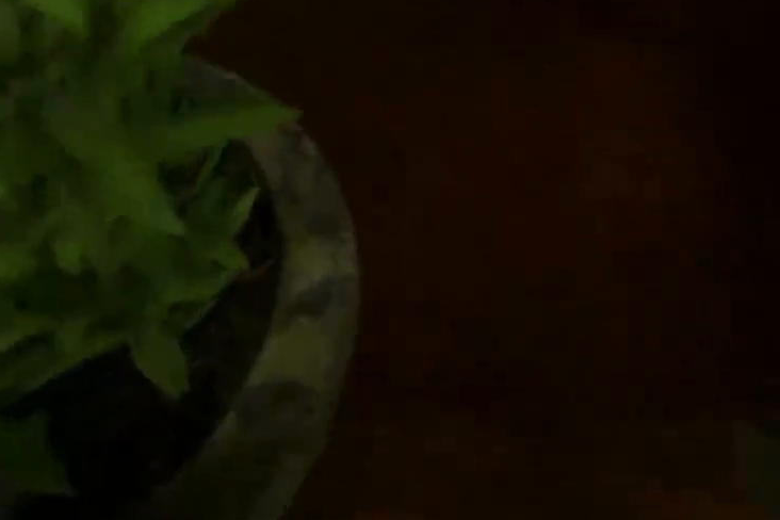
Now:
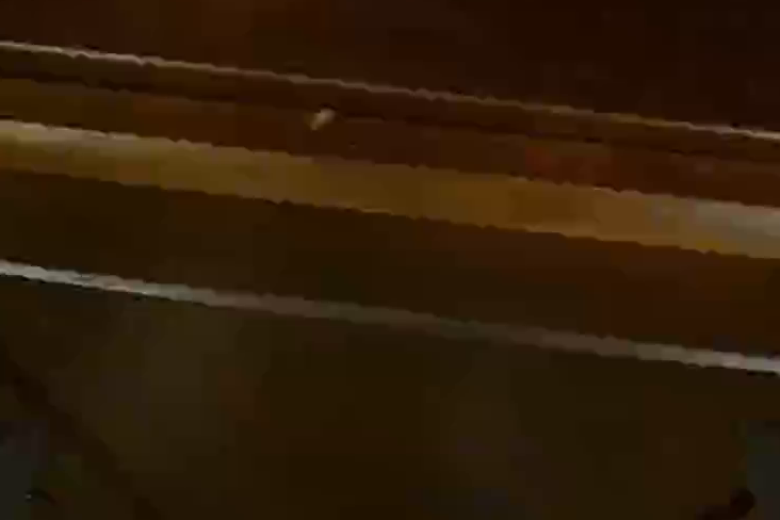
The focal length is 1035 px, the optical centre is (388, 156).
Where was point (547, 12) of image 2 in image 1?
out of view
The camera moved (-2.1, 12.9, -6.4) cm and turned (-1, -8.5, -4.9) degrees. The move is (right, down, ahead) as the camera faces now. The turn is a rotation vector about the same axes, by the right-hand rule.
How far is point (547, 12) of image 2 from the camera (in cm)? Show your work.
Match in image 1: out of view, so can't triangulate
Depth by eye: about 22.6 cm
